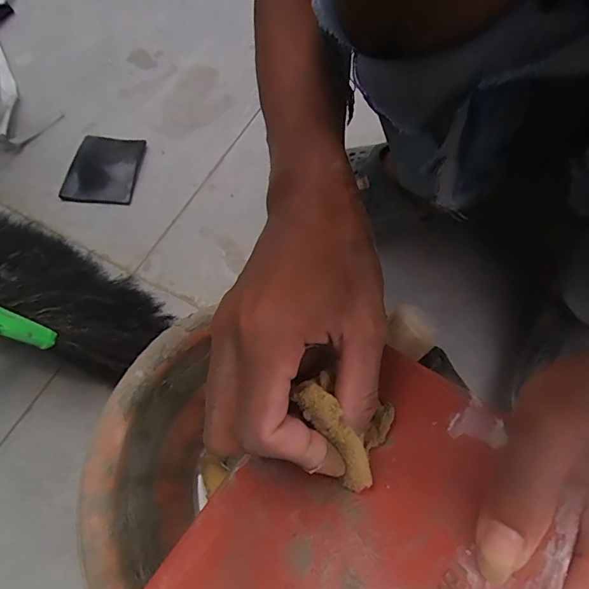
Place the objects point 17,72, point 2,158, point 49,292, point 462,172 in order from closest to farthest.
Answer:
point 462,172 → point 49,292 → point 2,158 → point 17,72

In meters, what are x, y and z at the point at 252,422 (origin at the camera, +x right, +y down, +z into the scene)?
(-0.017, 0.051, 0.182)

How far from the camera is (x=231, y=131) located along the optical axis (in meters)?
0.597

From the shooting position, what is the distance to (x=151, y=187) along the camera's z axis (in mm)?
554

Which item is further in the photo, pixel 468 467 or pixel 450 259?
pixel 450 259

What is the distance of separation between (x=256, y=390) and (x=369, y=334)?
6.0cm

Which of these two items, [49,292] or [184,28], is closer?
[49,292]

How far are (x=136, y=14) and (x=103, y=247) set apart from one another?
0.406 metres

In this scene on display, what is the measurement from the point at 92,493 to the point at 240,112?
0.498m

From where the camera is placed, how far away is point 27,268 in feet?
1.578

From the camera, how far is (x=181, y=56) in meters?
0.657

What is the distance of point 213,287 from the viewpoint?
0.499 m

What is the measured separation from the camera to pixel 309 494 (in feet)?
0.708

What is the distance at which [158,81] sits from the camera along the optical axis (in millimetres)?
633

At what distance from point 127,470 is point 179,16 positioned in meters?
0.668

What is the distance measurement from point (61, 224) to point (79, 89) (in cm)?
22.6

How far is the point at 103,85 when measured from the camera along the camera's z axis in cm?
63.1

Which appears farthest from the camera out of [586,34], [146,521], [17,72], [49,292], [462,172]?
[17,72]

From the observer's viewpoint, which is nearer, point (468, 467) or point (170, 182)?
point (468, 467)

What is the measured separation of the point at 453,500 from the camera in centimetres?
19.8

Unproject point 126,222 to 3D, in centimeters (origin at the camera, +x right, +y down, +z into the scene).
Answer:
(-19.8, -8.5, 53.6)

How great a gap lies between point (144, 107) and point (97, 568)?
55.0cm

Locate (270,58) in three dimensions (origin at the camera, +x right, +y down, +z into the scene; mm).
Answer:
(-17, -168, 323)
